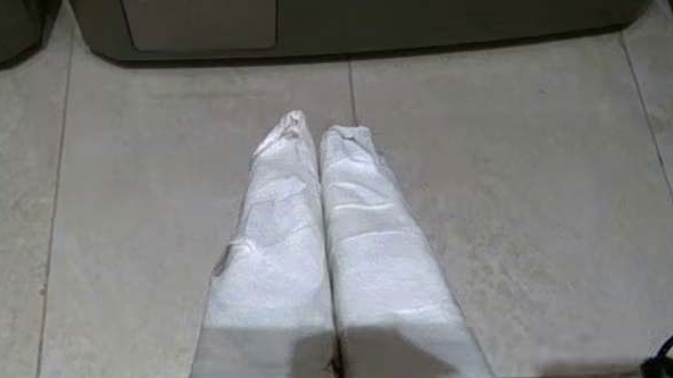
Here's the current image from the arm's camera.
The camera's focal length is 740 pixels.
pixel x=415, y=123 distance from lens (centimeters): 87.4
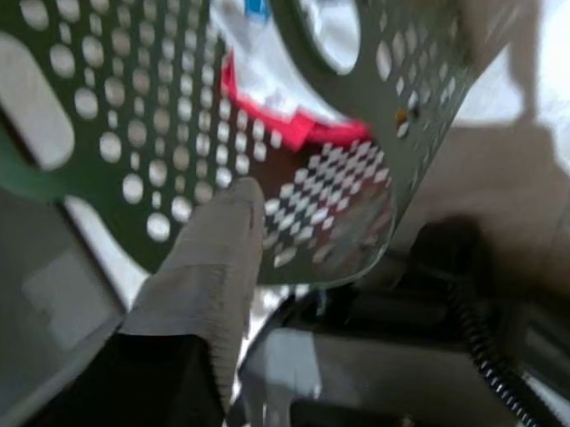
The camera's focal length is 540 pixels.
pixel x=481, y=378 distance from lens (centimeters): 43.0
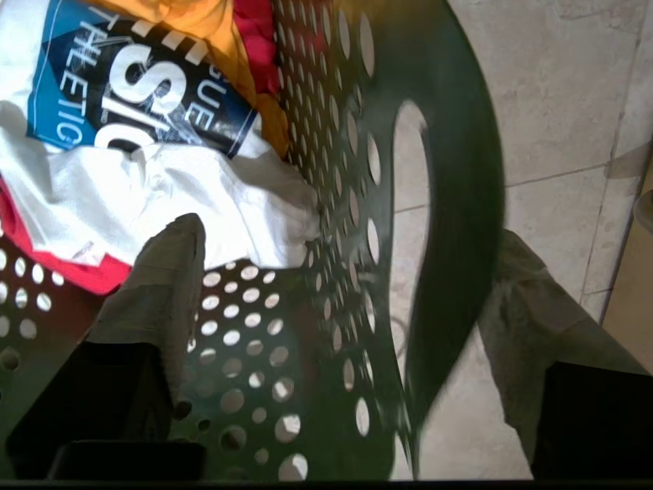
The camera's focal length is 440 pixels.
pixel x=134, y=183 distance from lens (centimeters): 31.3
